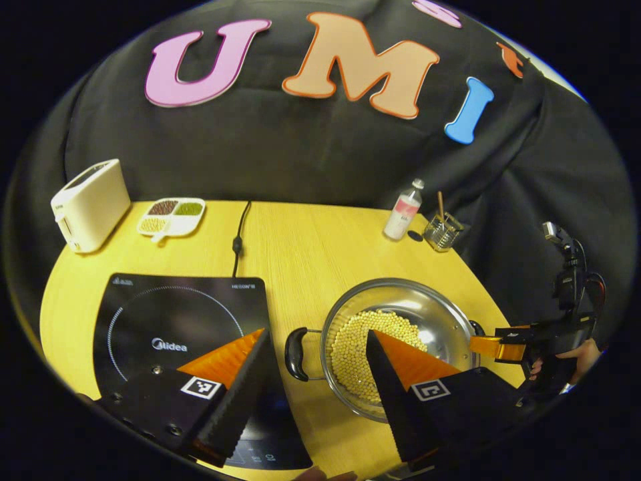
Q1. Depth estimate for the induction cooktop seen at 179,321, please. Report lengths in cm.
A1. 21.1

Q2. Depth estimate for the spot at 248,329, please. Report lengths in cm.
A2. 23.6

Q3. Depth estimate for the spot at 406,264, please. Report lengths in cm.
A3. 48.3

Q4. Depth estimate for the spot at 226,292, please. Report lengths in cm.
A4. 27.2

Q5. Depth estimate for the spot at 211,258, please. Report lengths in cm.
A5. 37.1

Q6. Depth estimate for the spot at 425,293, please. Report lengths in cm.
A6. 29.7

